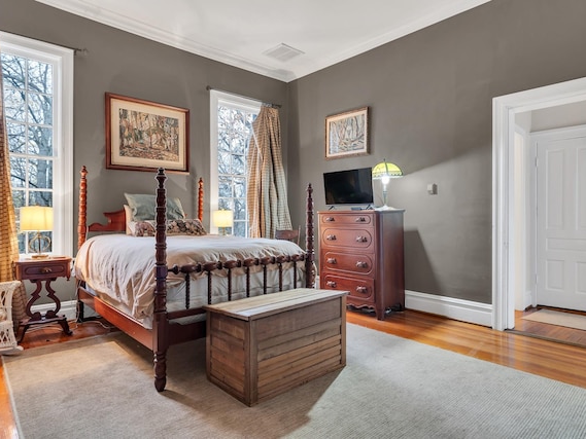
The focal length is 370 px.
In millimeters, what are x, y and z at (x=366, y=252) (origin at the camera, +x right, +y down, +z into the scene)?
(778, 352, 3993)

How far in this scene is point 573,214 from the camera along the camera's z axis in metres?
4.21

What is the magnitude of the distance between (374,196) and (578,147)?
89.3 inches

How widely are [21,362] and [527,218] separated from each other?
517cm

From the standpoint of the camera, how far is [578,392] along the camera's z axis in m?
2.25

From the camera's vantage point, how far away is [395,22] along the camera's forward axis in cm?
418

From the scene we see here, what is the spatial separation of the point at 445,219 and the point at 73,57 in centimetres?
420

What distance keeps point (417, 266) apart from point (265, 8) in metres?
3.23

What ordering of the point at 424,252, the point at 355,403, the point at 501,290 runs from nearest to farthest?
the point at 355,403 < the point at 501,290 < the point at 424,252

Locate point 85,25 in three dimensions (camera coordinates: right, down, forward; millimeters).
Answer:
(-2160, -2030, 3905)

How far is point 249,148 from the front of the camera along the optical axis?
214 inches

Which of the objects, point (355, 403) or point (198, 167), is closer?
point (355, 403)

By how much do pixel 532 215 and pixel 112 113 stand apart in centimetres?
496

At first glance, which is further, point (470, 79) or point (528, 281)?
point (528, 281)

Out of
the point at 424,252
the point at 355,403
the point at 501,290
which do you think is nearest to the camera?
the point at 355,403

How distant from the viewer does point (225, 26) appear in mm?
4284

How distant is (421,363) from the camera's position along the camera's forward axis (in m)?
2.70

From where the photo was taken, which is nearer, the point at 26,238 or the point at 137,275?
the point at 137,275

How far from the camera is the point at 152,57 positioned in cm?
441

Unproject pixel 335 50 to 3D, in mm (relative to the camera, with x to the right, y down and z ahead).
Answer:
(552, -2213, 4911)

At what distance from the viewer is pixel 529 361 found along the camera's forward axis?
2.75 m

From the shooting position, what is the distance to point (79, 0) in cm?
374

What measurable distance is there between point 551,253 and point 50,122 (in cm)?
568
